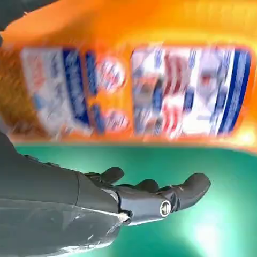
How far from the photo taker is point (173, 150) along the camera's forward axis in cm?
19.8

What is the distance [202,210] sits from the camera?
0.252 m

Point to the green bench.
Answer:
(221, 214)

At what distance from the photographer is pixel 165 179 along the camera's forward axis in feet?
0.726

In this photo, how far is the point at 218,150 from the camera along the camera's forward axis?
7.52 inches

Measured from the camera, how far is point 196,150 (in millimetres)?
194
